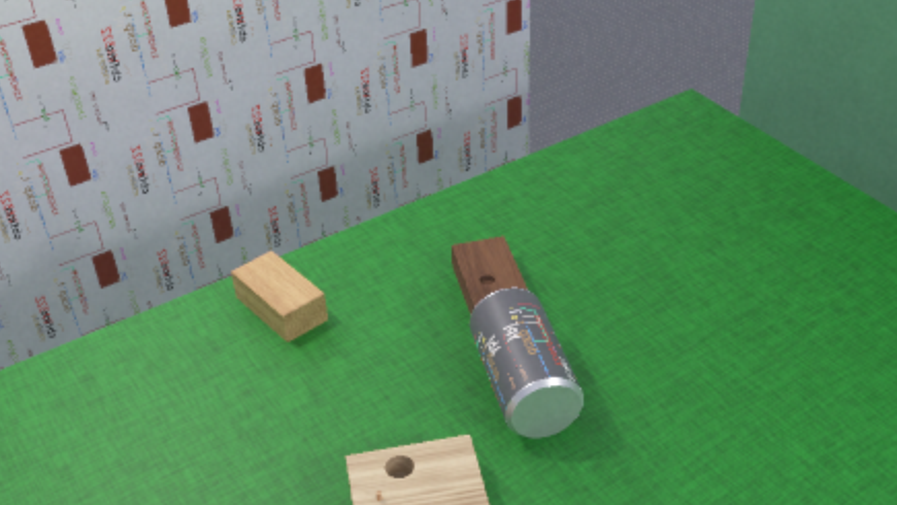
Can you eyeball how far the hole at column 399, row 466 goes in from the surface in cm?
Roughly 2.0 cm.
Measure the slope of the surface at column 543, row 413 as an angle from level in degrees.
Roughly 90 degrees.
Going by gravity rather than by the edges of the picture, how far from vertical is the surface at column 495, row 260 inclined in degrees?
Roughly 90 degrees.
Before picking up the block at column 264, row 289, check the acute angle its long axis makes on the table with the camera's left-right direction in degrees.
Roughly 50 degrees.
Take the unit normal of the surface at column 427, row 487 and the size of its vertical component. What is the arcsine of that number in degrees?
Roughly 90 degrees.
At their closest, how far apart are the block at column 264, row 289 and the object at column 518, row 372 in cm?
Roughly 13.8 cm.
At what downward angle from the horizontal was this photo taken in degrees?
Roughly 38 degrees.
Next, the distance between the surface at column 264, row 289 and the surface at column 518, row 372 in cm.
Roughly 26.7 cm.
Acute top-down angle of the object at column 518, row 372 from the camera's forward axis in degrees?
Roughly 12 degrees.
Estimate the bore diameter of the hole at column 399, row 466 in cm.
Roughly 2.3 cm.
